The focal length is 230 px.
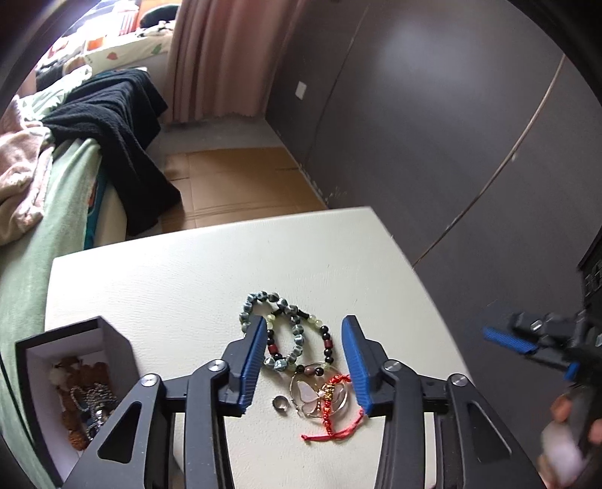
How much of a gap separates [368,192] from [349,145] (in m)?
0.207

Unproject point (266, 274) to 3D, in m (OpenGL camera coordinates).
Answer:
(-0.035, -0.013, -0.223)

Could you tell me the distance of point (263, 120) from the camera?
1.374 metres

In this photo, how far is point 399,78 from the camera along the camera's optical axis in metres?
0.500

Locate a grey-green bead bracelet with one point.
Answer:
[249,309]

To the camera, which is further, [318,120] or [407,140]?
[318,120]

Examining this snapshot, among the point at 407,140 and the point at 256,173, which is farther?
the point at 256,173

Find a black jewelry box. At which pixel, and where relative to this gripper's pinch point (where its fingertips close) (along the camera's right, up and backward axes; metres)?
(116,345), offset (-0.126, -0.022, 0.019)

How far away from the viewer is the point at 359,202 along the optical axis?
814mm

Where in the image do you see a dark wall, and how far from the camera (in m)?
(432, 112), 0.461 m

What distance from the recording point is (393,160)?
2.079 ft

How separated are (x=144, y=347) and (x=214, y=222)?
0.704 metres

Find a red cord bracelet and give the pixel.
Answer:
(327, 424)

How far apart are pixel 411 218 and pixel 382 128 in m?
0.310

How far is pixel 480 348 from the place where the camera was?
1.514 feet

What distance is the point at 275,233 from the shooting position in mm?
255

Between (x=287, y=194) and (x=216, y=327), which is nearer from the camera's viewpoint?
(x=216, y=327)

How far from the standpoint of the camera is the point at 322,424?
15.5cm

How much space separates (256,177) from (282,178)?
0.122 m

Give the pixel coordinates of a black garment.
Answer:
(120, 123)

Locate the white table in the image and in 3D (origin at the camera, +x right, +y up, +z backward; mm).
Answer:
(189, 271), at (-107, -10, -200)

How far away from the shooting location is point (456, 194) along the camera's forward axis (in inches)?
18.85

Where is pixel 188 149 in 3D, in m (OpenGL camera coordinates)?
(-0.599, 0.590, -1.010)
